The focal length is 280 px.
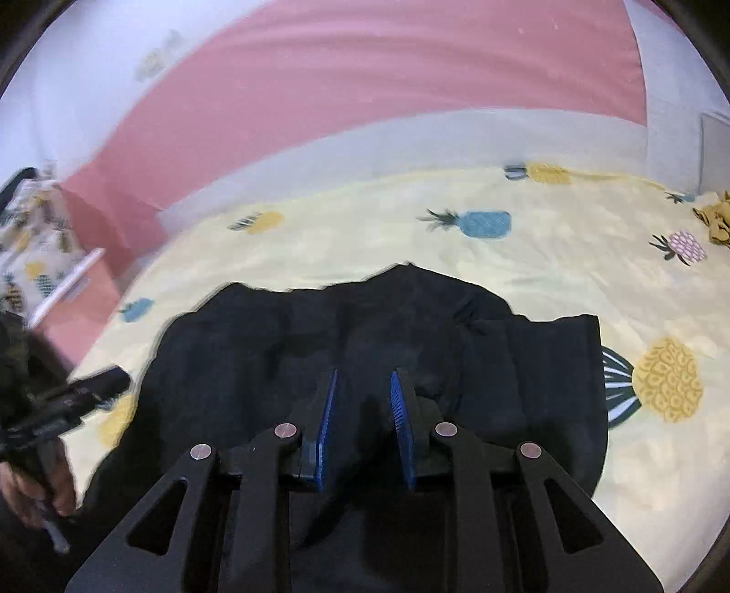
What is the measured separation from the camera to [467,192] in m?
0.522

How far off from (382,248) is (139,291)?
2.246 ft

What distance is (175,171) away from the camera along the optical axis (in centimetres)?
73.3

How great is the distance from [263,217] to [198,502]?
2.524 feet

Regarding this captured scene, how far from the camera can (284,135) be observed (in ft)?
2.033

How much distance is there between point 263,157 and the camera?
67.3cm

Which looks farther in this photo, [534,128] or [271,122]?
[271,122]

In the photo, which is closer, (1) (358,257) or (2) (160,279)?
(1) (358,257)

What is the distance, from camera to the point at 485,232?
41.9 centimetres

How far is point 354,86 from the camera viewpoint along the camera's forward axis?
50.6cm

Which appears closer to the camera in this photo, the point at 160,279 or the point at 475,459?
the point at 475,459

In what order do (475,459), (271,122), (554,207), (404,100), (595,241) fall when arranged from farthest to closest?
(271,122) → (404,100) → (554,207) → (595,241) → (475,459)

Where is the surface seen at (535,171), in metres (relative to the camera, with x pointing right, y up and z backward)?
(0.400, 0.325, -0.514)

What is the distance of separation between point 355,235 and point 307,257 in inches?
3.85

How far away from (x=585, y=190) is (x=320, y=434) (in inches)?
27.12

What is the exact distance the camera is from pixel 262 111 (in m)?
0.576

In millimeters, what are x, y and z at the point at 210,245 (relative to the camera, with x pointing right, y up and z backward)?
(-422, 182, -686)

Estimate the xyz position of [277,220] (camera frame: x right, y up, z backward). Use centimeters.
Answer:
(-21.8, 23.0, -67.1)

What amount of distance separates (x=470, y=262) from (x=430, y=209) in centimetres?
18.9

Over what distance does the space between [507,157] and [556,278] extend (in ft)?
1.335

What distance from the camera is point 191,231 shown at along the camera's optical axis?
2.666 ft

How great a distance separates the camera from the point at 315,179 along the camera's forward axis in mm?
698

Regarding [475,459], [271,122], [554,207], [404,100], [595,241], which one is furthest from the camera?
[271,122]
